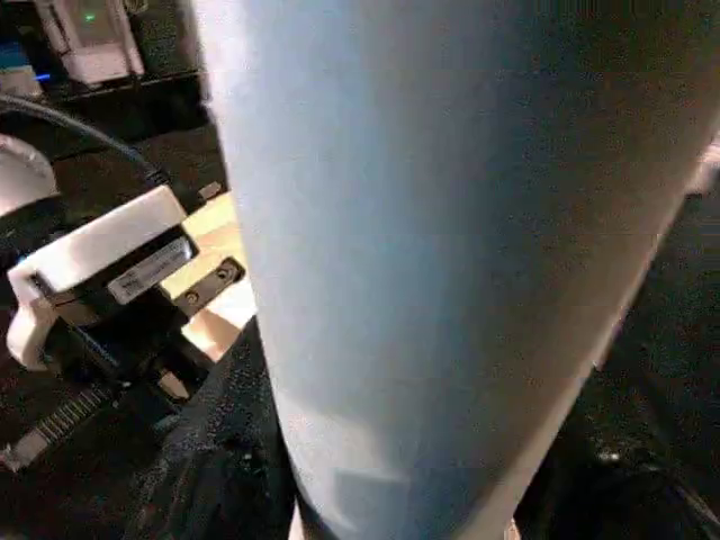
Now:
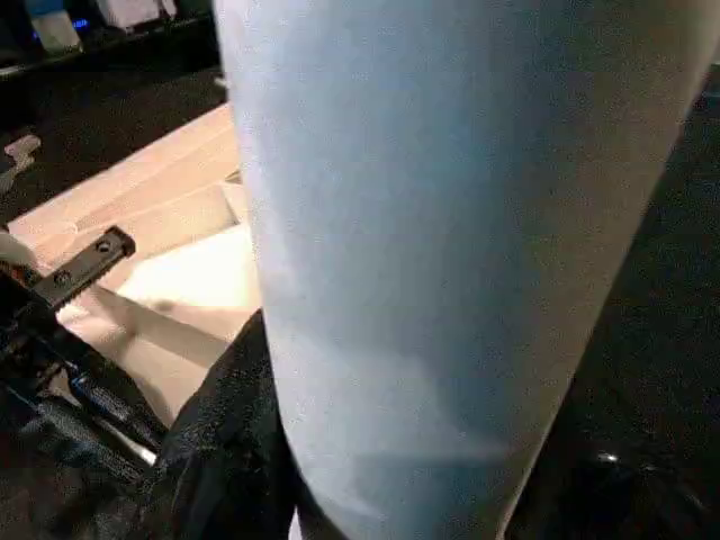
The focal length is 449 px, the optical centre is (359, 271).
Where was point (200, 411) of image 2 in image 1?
on the gripper
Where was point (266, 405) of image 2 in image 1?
on the gripper
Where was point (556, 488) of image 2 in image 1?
on the gripper
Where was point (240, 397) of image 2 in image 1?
on the gripper
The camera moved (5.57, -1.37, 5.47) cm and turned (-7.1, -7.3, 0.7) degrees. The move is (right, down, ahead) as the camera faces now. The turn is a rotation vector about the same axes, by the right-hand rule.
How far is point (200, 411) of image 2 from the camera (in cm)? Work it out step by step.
In image 1: it moves with the camera, so can't triangulate
Estimated depth ≈ 7.8 cm
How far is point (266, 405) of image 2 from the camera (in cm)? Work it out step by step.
In image 1: it moves with the camera, so can't triangulate
Estimated depth ≈ 8.2 cm
